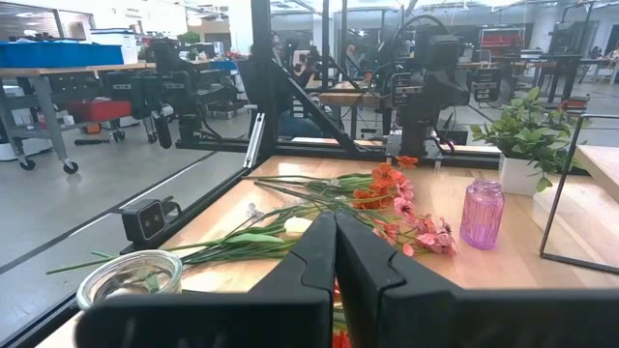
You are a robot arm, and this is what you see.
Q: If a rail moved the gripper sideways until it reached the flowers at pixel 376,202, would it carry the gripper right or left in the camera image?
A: right
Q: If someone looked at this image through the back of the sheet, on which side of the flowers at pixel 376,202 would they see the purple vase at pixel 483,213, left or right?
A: left
